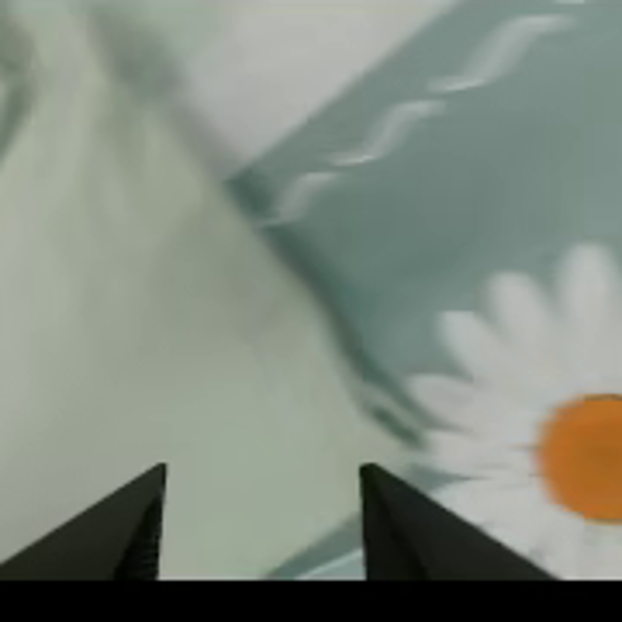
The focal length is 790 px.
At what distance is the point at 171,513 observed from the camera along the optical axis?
331 millimetres

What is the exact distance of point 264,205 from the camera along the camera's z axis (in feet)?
0.929

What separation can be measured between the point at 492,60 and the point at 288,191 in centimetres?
7.9

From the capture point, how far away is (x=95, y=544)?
14.0cm

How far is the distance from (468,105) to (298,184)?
0.208ft

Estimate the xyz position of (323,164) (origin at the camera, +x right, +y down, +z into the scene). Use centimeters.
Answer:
(0.4, -4.9, 26.7)

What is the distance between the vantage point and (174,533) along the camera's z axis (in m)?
0.331

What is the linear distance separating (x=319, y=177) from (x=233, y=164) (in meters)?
0.036

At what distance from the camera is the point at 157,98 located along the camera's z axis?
0.964 ft

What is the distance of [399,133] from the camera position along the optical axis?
25.2cm

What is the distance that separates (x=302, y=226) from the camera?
277 millimetres

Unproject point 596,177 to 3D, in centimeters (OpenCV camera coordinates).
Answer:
(7.9, -3.7, 22.7)

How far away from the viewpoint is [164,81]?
29.1cm

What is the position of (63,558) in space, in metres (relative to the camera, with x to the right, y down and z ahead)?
(-0.043, 0.043, 0.133)

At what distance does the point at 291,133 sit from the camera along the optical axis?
0.270 metres
